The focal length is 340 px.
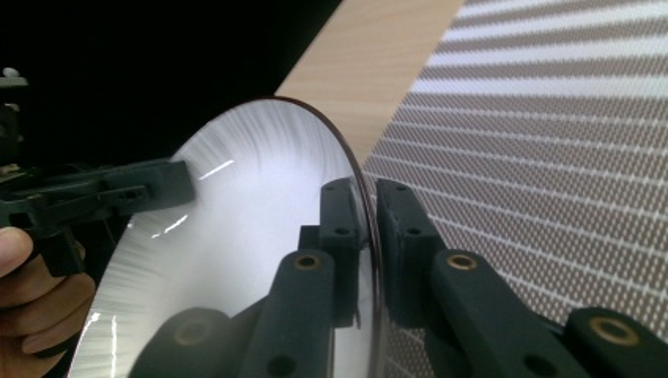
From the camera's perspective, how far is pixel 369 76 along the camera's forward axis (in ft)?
0.86

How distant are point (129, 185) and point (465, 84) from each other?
194 mm

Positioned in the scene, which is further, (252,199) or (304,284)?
(252,199)

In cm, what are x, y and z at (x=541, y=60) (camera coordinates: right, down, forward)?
(10.7, -6.6, 17.5)

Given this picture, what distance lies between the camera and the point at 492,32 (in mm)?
208

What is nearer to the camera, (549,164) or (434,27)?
(549,164)

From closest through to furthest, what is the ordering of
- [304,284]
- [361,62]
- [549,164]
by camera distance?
1. [304,284]
2. [549,164]
3. [361,62]

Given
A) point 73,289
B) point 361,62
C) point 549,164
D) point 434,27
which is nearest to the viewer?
point 549,164

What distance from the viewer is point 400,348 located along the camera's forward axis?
0.456 feet

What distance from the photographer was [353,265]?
0.255 feet

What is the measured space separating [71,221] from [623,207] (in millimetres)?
243

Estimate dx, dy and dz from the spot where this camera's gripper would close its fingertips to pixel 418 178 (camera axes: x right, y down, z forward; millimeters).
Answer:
(36, -11, 69)

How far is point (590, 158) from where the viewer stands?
135 millimetres

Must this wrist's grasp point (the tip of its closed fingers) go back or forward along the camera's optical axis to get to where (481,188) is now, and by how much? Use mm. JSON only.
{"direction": "forward", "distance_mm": 44}

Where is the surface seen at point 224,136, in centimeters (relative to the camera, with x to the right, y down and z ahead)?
(-5.7, -2.7, 17.8)

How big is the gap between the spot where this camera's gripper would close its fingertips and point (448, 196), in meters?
0.07

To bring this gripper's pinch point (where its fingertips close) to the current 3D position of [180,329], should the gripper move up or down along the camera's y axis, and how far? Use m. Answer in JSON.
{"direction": "down", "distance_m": 0.016}

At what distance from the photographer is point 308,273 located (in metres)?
0.07

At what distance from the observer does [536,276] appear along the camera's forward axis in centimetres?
12.5

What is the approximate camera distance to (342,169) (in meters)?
0.13

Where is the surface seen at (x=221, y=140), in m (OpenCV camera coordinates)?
(-0.059, -0.025, 0.180)

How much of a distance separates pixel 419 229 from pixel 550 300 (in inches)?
2.94

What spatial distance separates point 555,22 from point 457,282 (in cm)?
18.8

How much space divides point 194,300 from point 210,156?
0.260 feet

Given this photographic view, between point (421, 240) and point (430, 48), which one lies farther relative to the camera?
point (430, 48)

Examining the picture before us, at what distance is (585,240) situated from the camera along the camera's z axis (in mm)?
121

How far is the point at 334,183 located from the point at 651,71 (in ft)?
0.46
